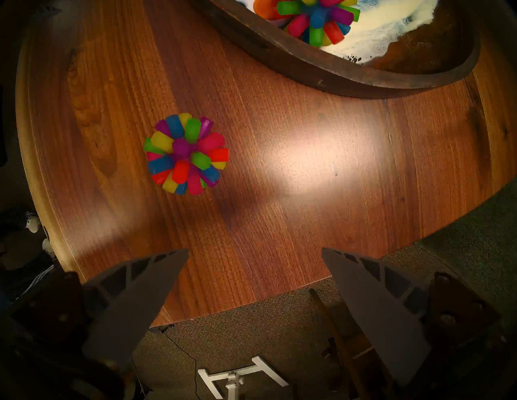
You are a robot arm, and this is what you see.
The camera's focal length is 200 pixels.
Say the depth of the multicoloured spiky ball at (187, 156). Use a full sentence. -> The camera sees the multicoloured spiky ball at (187, 156) at a depth of 0.155 metres.
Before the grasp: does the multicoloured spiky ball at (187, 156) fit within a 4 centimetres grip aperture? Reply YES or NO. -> NO
